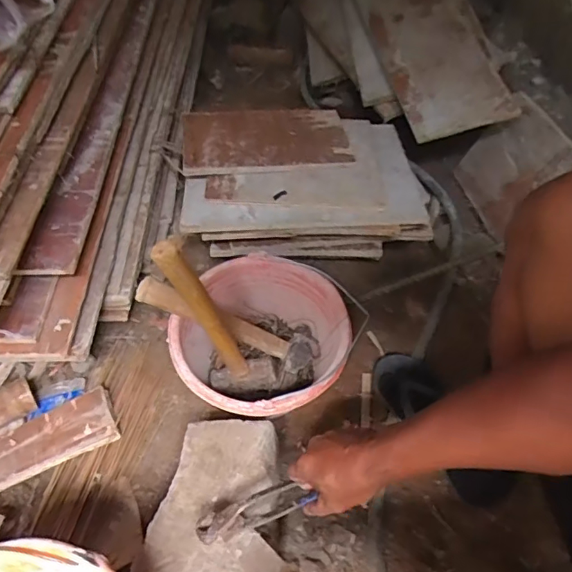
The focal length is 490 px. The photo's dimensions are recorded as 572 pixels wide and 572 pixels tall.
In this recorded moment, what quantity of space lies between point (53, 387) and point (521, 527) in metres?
0.759

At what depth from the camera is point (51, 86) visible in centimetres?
81.1

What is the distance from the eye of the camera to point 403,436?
0.445 metres

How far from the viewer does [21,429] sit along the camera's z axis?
0.774 meters

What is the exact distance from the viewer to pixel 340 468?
0.494m

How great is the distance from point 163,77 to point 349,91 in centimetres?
49.2

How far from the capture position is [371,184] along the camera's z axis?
91.2cm

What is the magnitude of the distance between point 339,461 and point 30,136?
0.649 m

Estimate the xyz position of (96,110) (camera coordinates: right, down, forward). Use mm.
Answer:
(-367, -340, 957)

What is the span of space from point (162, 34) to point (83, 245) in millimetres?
774

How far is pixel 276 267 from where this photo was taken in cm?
77.9

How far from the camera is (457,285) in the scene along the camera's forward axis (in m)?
0.981

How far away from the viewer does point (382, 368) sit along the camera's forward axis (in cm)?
82.4

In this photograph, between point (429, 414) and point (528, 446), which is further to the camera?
point (429, 414)

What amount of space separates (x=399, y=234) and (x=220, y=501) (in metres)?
0.541

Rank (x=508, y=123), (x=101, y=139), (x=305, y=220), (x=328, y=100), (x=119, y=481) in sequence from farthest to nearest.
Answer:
1. (x=328, y=100)
2. (x=508, y=123)
3. (x=101, y=139)
4. (x=305, y=220)
5. (x=119, y=481)

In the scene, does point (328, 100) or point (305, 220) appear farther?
point (328, 100)

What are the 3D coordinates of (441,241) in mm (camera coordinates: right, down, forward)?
(343, -99, 1092)

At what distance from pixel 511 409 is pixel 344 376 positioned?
1.534 ft

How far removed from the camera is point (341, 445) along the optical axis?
0.512 m

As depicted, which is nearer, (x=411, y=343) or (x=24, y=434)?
(x=24, y=434)

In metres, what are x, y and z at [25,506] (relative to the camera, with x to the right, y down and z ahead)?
(-0.393, 0.333, 0.745)

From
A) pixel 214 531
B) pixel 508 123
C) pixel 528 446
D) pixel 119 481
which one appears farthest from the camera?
pixel 508 123
